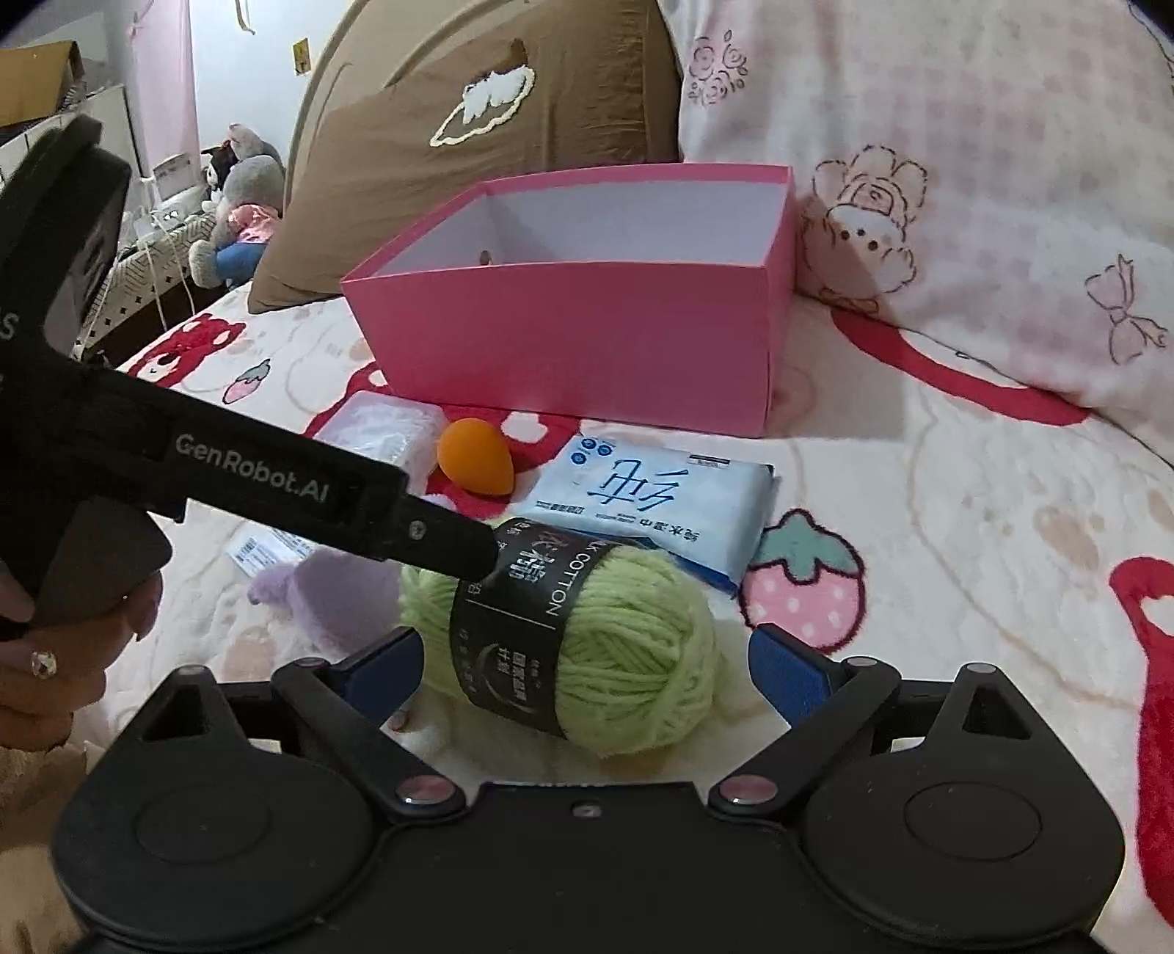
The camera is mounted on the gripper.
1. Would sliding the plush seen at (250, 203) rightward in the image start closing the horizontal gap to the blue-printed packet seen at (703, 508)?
yes
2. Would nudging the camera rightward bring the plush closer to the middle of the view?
no
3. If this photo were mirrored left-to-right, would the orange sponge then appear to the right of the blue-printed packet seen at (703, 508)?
yes
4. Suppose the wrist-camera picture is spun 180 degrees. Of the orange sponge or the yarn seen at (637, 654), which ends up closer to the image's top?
the yarn
